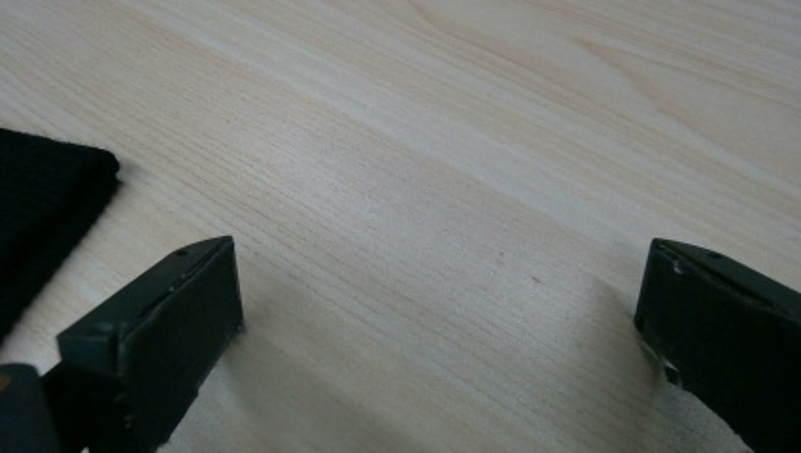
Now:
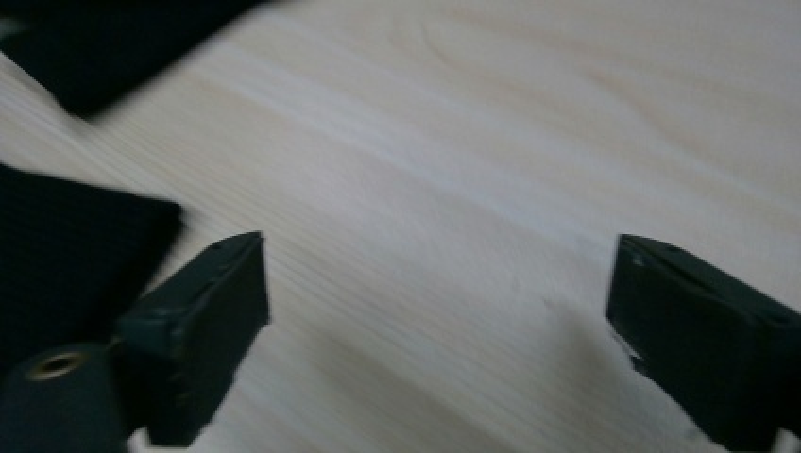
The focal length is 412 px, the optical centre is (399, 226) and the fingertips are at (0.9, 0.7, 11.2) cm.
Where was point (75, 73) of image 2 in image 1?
out of view
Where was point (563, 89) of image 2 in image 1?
[553, 54]
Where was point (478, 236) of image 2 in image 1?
[460, 204]
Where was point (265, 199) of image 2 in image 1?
[218, 155]
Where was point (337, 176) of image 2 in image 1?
[303, 134]
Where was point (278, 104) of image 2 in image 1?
[237, 52]
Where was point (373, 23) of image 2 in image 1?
out of view
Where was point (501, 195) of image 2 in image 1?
[486, 161]
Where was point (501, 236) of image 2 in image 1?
[485, 205]
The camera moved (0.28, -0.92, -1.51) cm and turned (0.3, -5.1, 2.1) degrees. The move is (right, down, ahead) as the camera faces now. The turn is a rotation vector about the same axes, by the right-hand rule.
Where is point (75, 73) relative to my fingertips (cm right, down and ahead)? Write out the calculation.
Match in image 1: out of view, so can't triangulate
Depth by eye ≈ 17.6 cm
Right of the camera ≈ -14.0 cm
Down from the camera ≈ -6.6 cm
From the fingertips = (right, down, depth) - fingertips = (-14.0, -6.6, 17.6) - (0.9, 0.7, 11.2) = (-14.9, -7.3, 6.4) cm
Is that point where the fingertips would close? no
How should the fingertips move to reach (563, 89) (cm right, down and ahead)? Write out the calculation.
Match in image 1: (553, 54)
Lens distortion: small
Without the rotation = (553, 54) rotated by (-0.3, 5.1, -2.1) degrees = (589, 44)
Shift in y = 44 - 89 = -45 px
Pixels from centre = 44 - 226 = -182 px
Depth = (focal length × move down - pixels from centre × move ahead) / shift = (412 × (-0.92) - (-182) × (-1.51)) / (-45) = (-379.04 - 274.82) / (-45) = -653.86 / (-45) = 14.5 cm
Right of the camera = (x - centre x) × depth / focal length = (563 - 399) × 14.5 / 412 = 5.8 cm
Down from the camera = (y - centre y) × depth / focal length = (89 - 226) × 14.5 / 412 = -4.8 cm
From the fingertips = (right, down, depth) - fingertips = (5.8, -4.8, 14.5) - (0.9, 0.7, 11.2) = (4.9, -5.5, 3.3) cm
Is that point where the fingertips would close? no
